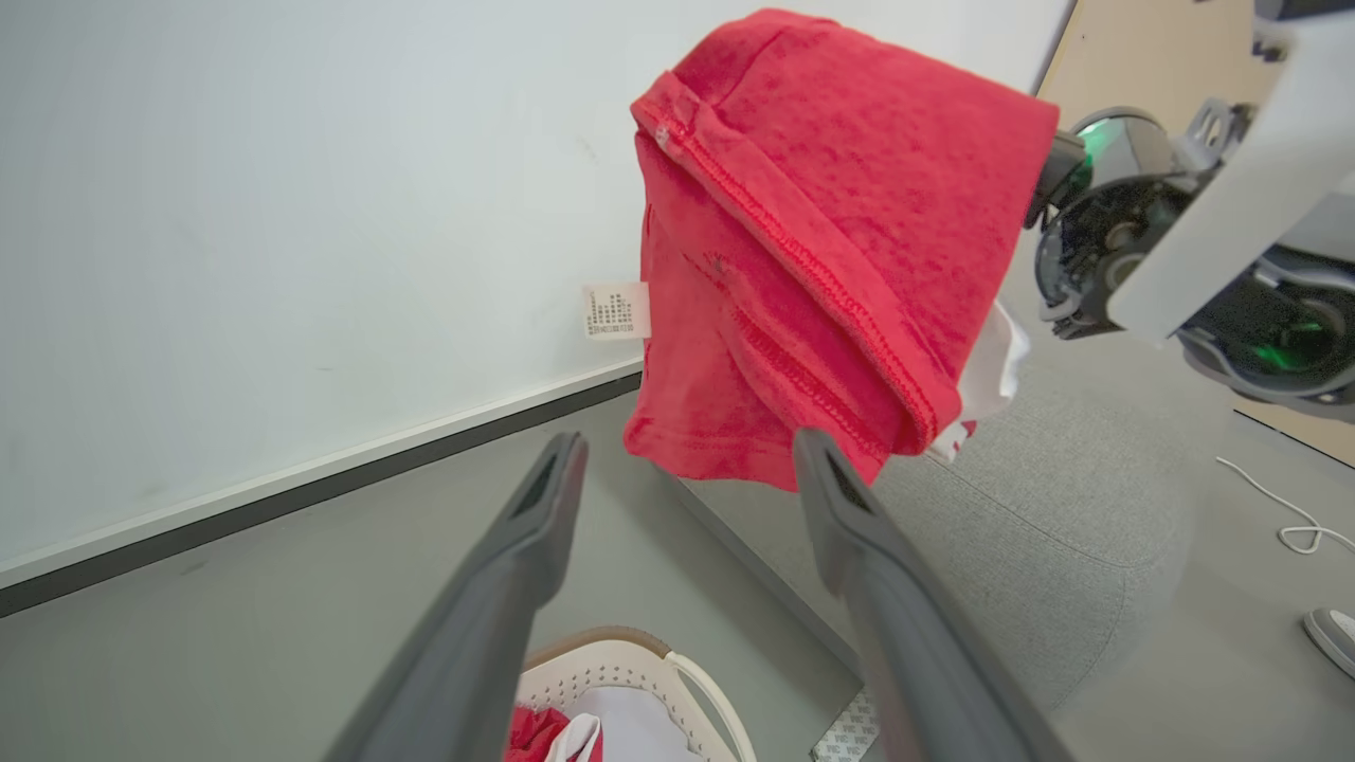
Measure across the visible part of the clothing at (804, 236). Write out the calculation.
Physical size ≈ 15.9 cm
Edges: (724, 477), (870, 38)
Size in pixels = √((870 − 724)² + (477 − 38)²) = 463 px
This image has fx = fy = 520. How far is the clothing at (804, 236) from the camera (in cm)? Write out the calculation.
Distance from the camera = focal length × physical size / size in pixels = 520 × 15.9 / 463 = 17.9 cm
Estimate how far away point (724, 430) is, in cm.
19.6
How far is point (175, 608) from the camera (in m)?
0.548
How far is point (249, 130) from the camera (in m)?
0.451
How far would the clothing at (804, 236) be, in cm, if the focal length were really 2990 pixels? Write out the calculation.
Distance from the camera = focal length × physical size / size in pixels = 2990 × 15.9 / 463 = 102.7 cm
